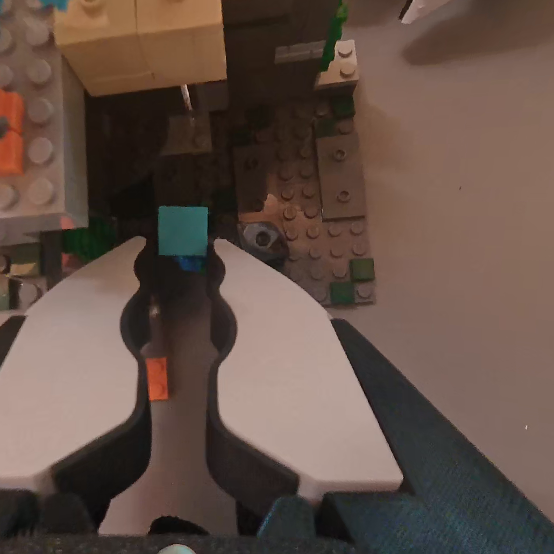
<question>is the spot at pixel column 447, row 482 more distant from the lens than the spot at pixel column 409, row 101</question>
<answer>Nope.</answer>
<question>What is the distance between the camera and the spot at pixel column 413, row 291? Answer in mm. Number only.</question>
<answer>178</answer>
<question>Work out which of the spot at pixel column 250, row 410 and the spot at pixel column 147, row 250 is closer to the camera.</question>
<answer>spot at pixel column 250, row 410</answer>
<question>Tell me how far it is between the spot at pixel column 250, row 410 and the spot at pixel column 413, row 291. Answer in mm. Number only.</question>
<answer>119</answer>
